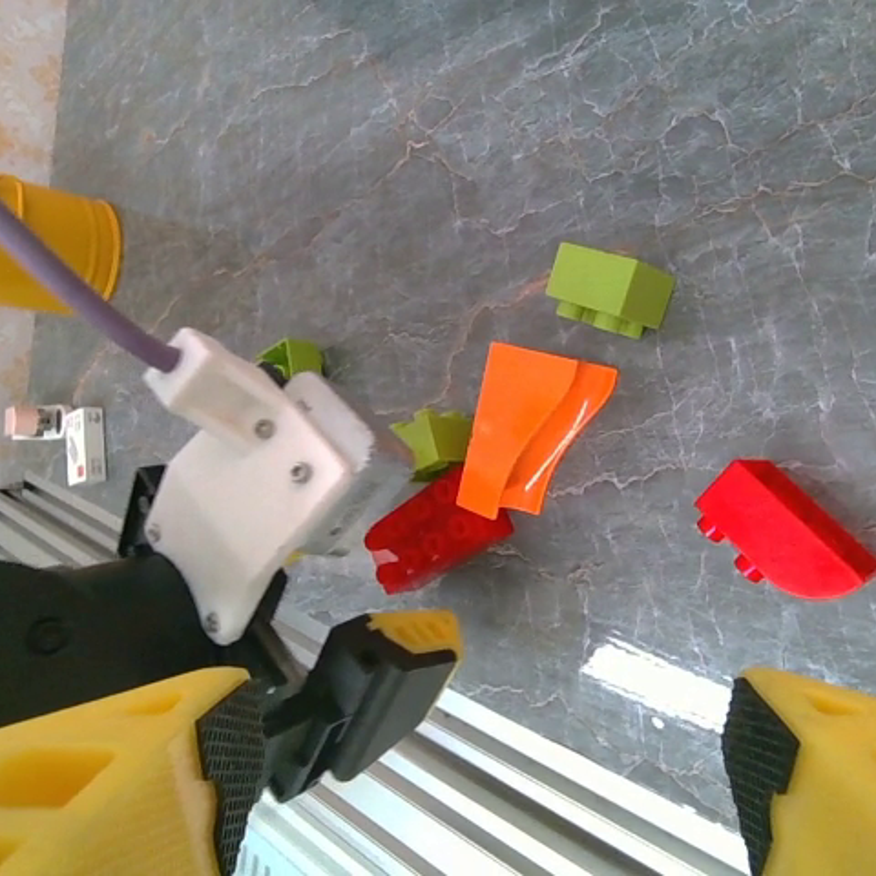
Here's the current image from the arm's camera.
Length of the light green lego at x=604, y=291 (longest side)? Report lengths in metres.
0.042 m.
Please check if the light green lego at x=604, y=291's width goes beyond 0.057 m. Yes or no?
No.
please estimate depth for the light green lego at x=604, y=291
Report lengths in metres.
0.236 m.
